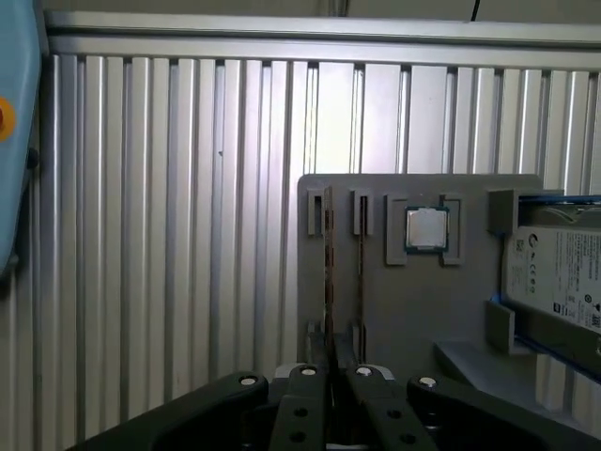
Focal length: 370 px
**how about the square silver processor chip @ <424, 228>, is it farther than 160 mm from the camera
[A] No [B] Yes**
B

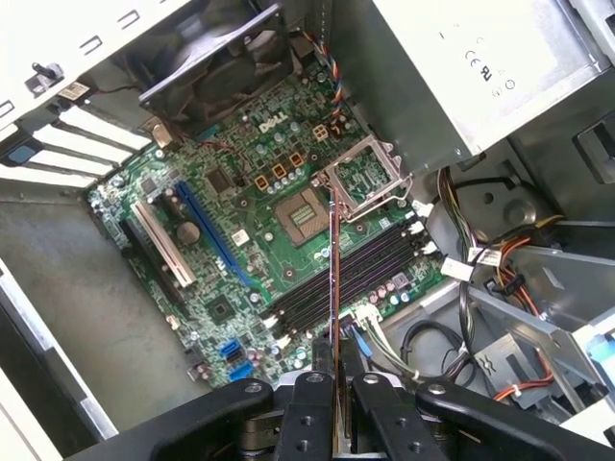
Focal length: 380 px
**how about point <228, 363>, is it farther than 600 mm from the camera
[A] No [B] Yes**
A

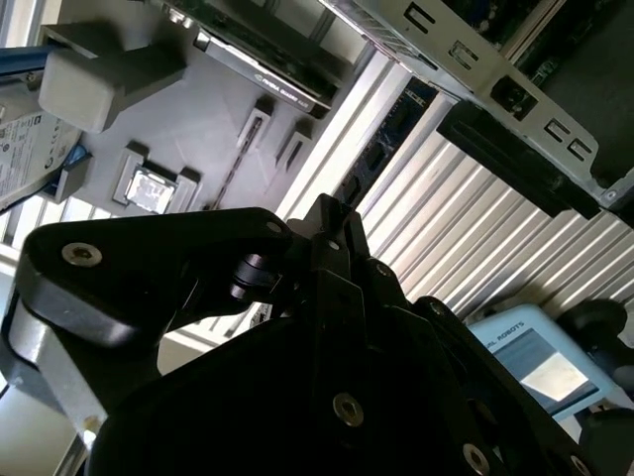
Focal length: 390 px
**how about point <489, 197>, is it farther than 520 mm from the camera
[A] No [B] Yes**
A

